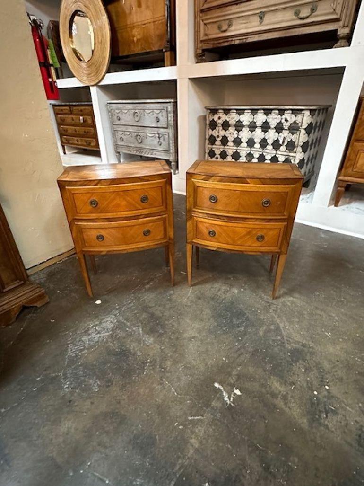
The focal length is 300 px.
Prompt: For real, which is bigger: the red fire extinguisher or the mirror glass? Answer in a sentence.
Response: The red fire extinguisher wins.

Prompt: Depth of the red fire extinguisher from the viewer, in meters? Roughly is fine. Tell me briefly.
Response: About 1.7 m from the camera.

